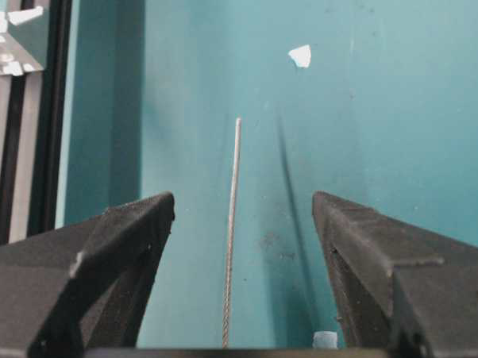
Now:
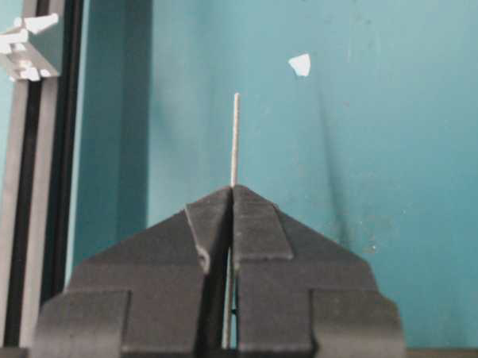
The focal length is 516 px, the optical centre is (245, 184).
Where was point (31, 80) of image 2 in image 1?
[14, 75]
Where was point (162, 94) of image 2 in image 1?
[155, 90]
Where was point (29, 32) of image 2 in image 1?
[9, 23]
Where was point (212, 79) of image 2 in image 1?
[207, 74]
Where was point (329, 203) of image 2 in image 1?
hidden
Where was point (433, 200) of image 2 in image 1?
[445, 197]
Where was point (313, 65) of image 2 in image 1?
[314, 56]
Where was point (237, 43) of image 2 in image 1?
[233, 35]
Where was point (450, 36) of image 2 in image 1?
[459, 22]
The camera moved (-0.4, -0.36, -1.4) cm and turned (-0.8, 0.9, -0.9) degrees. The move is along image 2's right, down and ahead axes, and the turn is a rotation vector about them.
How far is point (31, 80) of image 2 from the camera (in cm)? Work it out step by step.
Same point in image 1: (14, 75)
Lens distortion: small
Corrected for the turn = (14, 75) rotated by (0.8, -0.9, 0.9) degrees = (5, 63)
Parallax in x = 5 - 31 = -26 px
Pixels from centre = 5 - 245 = -240 px
Depth = (focal length * move right - pixels from centre * move ahead) / parallax = (516 * (-0.4) - (-240) * (-1.4)) / (-26) = (-206.4 - 336) / (-26) = -542.4 / (-26) = 20.9 cm
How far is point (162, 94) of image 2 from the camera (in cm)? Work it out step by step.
Same point in image 1: (155, 90)
Lens distortion: small
Corrected for the turn = (155, 90) rotated by (0.8, -0.9, 0.9) degrees = (148, 81)
Parallax in x = 148 - 162 = -14 px
Pixels from centre = 148 - 245 = -97 px
Depth = (focal length * move right - pixels from centre * move ahead) / parallax = (516 * (-0.4) - (-97) * (-1.4)) / (-14) = (-206.4 - 135.8) / (-14) = -342.2 / (-14) = 24.4 cm
